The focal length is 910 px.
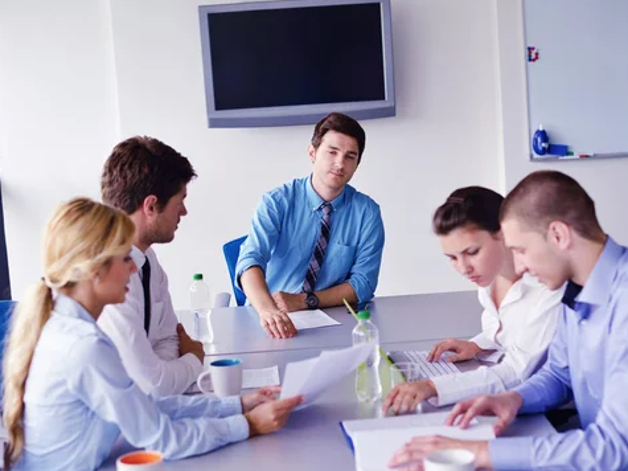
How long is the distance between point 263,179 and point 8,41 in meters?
1.65

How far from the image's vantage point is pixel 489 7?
5259 millimetres

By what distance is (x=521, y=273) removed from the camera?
224cm

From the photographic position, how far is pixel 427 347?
2795 mm

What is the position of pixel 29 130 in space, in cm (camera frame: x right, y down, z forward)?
(-165, -61, 532)

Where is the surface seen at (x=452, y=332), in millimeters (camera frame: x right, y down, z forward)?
(451, 316, 2953)

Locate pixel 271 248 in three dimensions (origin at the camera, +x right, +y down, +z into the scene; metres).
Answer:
(-0.18, 0.05, 3.79)

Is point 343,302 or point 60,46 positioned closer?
point 343,302

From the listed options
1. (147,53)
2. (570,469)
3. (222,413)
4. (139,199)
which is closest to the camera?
(570,469)

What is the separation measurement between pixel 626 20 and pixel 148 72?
275 cm

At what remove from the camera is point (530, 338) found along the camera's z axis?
2.41 metres

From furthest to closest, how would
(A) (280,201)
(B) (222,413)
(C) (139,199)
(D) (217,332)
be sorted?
(A) (280,201), (D) (217,332), (C) (139,199), (B) (222,413)

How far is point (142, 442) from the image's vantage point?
6.30 ft

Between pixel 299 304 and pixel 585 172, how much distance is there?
8.48 feet

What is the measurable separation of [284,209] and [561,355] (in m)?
1.73

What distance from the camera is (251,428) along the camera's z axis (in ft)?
6.75

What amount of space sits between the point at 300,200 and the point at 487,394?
176cm

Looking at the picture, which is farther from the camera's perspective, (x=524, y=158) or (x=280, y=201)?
(x=524, y=158)

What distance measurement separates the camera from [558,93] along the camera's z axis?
5253 millimetres

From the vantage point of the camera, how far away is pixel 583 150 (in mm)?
5303

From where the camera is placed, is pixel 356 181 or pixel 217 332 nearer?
pixel 217 332

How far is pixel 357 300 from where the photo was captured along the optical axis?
11.5ft

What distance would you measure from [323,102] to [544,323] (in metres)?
3.00
